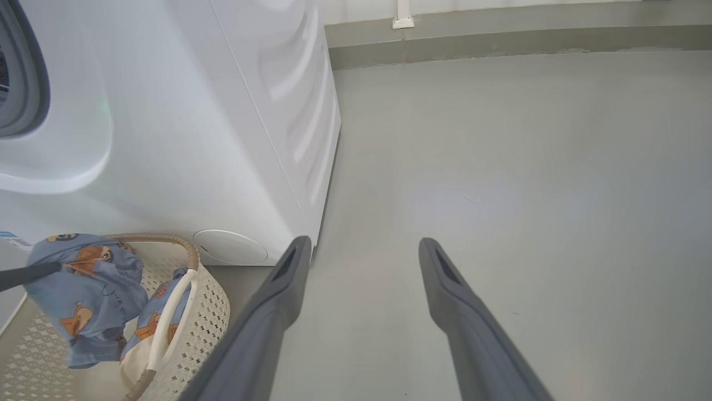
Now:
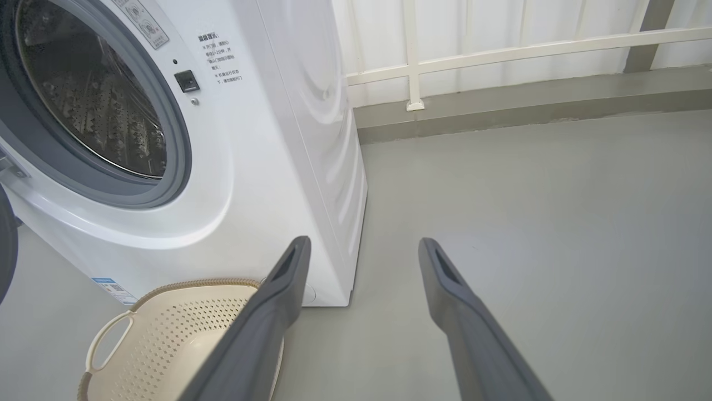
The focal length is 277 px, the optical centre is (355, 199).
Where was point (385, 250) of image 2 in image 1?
[357, 198]
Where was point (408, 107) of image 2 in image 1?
[395, 23]
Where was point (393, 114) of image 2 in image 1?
[376, 32]
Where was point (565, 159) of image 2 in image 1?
[572, 96]
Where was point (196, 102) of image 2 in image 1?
out of view
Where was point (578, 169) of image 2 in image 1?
[587, 108]
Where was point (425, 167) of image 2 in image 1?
[410, 99]
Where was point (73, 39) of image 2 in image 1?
out of view
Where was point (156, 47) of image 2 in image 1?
out of view
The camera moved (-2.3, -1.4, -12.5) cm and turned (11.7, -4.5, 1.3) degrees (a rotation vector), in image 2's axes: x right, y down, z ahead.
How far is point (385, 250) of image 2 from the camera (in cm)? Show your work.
Same point in image 1: (357, 198)
Lens distortion: small
Corrected for the turn = (357, 198) rotated by (-11.7, 4.5, -1.3) degrees = (380, 255)
Parallax in x = 380 - 385 = -5 px, too small to triangulate
Depth by eye: about 64.6 cm
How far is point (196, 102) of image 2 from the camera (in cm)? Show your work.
Same point in image 1: out of view, so can't triangulate
Depth by eye: about 31.7 cm
